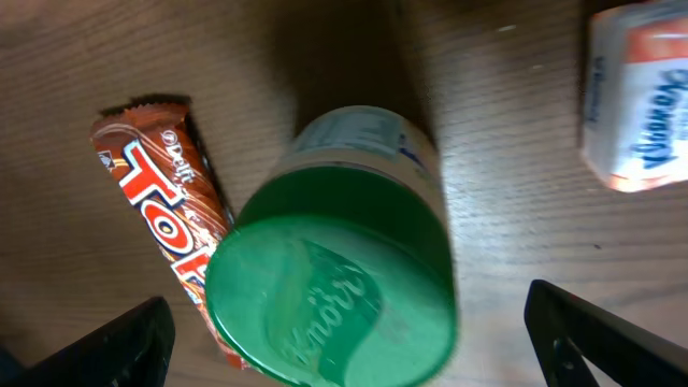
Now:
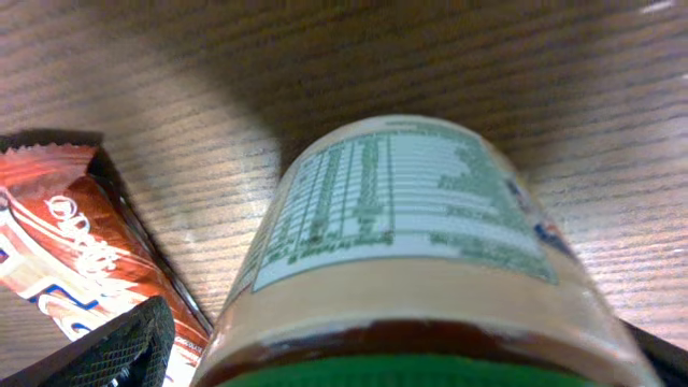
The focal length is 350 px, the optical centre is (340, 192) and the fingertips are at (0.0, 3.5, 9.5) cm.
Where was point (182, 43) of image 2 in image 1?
[246, 45]
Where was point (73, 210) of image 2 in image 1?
[175, 140]
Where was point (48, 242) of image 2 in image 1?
[158, 159]
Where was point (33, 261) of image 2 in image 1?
[147, 172]
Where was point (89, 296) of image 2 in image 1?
[175, 199]
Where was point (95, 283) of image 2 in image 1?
[180, 190]
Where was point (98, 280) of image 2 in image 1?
[182, 188]
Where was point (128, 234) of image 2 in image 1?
[201, 163]
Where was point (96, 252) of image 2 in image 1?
[183, 169]
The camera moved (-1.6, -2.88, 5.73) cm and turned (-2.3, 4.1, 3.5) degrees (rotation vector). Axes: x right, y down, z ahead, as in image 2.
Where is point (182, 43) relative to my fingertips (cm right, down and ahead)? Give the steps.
In image 1: (246, 45)
Lens distortion: small
Without the rotation = (246, 45) rotated by (2.3, -4.1, -3.5) degrees = (207, 32)
Disparity in x = 207 − 182 = 25 px
Pixels from centre = 207 − 340 = -133 px
Depth = (focal length × move right − pixels from centre × move ahead) / disparity = (350 × (-1.6) − (-133) × 5.73) / 25 = (-560 − (-762.09)) / 25 = 202.09 / 25 = 8.1 cm
Right of the camera = (x − centre x) × depth / focal length = (182 − 340) × 8.1 / 350 = -3.7 cm
Down from the camera = (y − centre y) × depth / focal length = (43 − 192) × 8.1 / 350 = -3.4 cm
From the fingertips = (right, down, depth) − fingertips = (-3.7, -3.4, 8.1) − (0.0, 3.5, 9.5) = (-3.7, -6.9, -1.4) cm
Would closing now pinch that exact spot? no
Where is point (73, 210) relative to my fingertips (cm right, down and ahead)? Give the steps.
In image 1: (175, 140)
Lens distortion: small
Without the rotation = (175, 140) rotated by (2.3, -4.1, -3.5) degrees = (139, 135)
Disparity in y = 135 − 210 = -75 px
Pixels from centre = 135 − 192 = -57 px
Depth = (focal length × move down − pixels from centre × move ahead) / disparity = (350 × (-2.88) − (-57) × 5.73) / (-75) = (-1008 − (-326.61)) / (-75) = -681.39 / (-75) = 9.1 cm
Right of the camera = (x − centre x) × depth / focal length = (73 − 340) × 9.1 / 350 = -6.9 cm
Down from the camera = (y − centre y) × depth / focal length = (210 − 192) × 9.1 / 350 = 0.5 cm
From the fingertips = (right, down, depth) − fingertips = (-6.9, 0.5, 9.1) − (0.0, 3.5, 9.5) = (-6.9, -3.0, -0.4) cm
Would closing now pinch that exact spot? no
